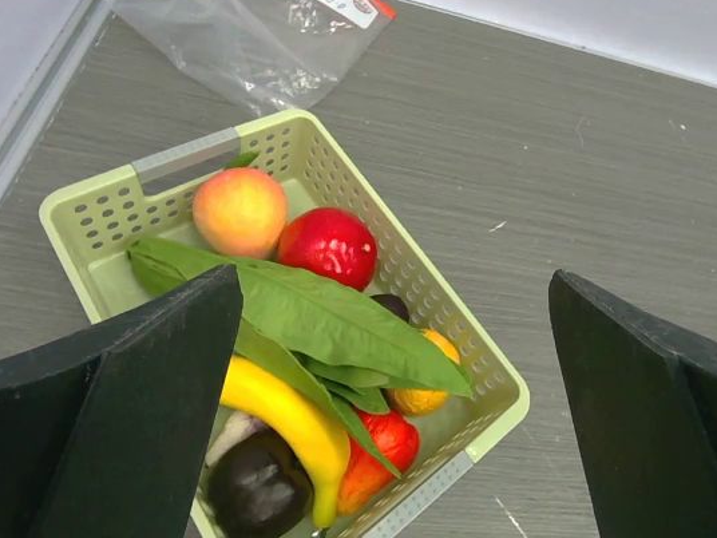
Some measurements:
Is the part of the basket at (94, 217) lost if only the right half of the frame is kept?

Yes.

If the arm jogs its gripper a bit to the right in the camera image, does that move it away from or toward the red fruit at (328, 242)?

Away from.

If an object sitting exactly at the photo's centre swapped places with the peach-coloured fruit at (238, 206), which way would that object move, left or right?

Left.

